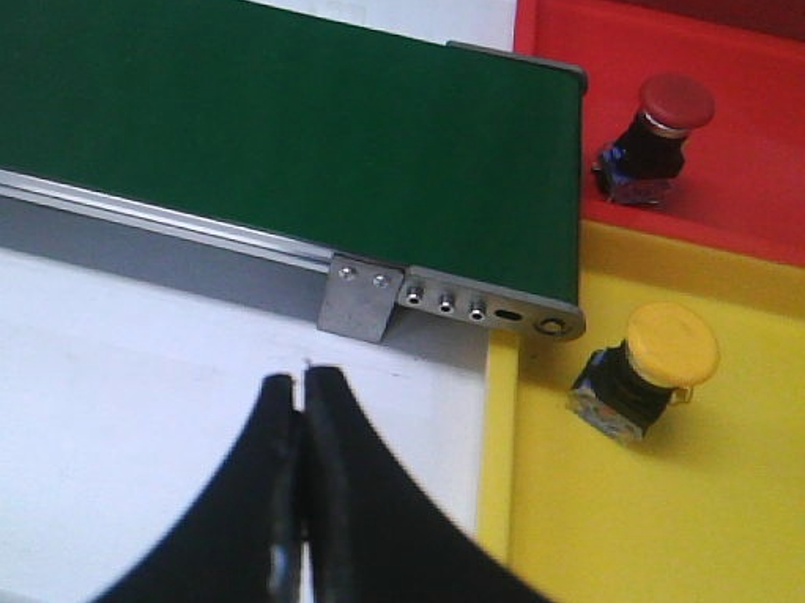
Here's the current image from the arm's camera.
**So how far is the yellow button located at (648,364) from the red tray located at (727,18)?**
Around 355mm

**Does the yellow button located at (648,364) surpass 60mm in width? Answer yes or no.**
No

**Say how far the yellow tray located at (679,523) is from the red button located at (656,136).**
Around 191mm

